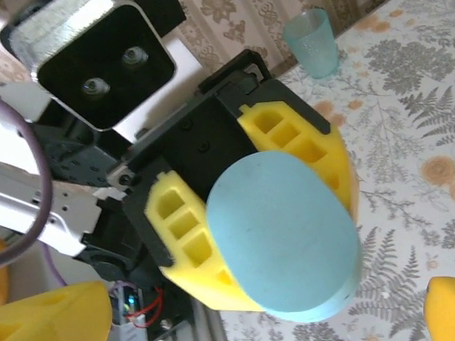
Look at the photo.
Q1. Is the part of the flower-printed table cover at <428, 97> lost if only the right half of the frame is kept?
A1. no

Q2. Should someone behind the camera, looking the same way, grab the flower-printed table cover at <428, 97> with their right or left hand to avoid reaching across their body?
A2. right

